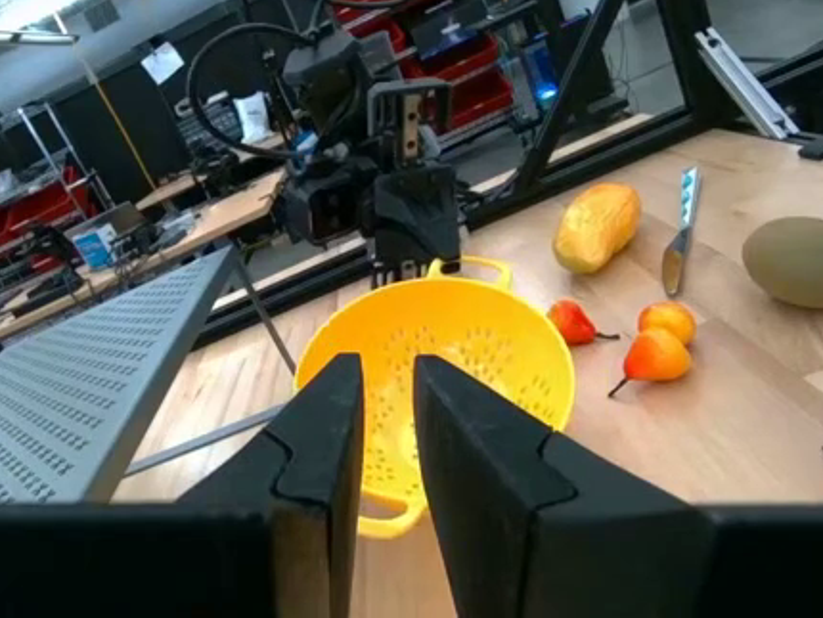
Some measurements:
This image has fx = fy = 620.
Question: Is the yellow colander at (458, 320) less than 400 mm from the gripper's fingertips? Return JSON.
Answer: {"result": true}

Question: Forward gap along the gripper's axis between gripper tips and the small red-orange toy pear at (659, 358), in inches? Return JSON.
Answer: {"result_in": 8.8}

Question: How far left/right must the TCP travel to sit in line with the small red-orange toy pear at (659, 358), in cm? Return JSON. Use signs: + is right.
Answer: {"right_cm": 17.8}

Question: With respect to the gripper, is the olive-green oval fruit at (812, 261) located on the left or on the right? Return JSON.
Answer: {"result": "right"}

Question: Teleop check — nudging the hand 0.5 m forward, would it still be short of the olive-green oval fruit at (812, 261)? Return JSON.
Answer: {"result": false}

